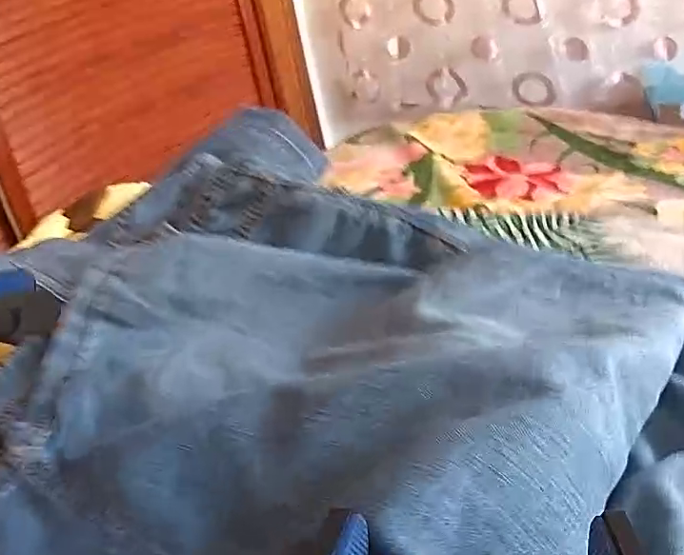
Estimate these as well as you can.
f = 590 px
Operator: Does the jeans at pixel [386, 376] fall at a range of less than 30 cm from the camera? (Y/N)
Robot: Y
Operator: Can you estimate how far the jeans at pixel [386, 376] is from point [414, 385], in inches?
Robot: 0.4 in
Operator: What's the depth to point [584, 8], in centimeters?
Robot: 161.0 cm
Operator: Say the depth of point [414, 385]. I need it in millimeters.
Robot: 154 mm
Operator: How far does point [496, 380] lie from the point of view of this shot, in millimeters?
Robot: 146 mm
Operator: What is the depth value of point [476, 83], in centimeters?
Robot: 191.2 cm
